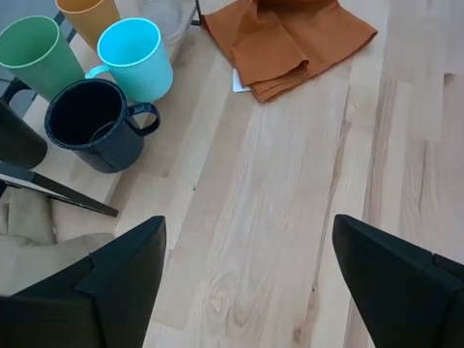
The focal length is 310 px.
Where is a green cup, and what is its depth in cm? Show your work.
Pixel: (39, 66)
Opposite edges: (14, 73), (65, 39)
Apparent size = sqrt((65 - 14)^2 + (73 - 39)^2) = 61 px
Physical size ≈ 7.3 cm
Distance = focal length * physical size / apparent size = 310 * 7.3 / 61 = 37.1 cm
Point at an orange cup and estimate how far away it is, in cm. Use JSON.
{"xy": [88, 20], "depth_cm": 44.1}
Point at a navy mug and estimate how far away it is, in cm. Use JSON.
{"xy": [92, 129], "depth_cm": 44.7}
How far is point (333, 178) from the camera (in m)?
0.449
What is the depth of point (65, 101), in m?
0.394
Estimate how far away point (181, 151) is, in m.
0.493
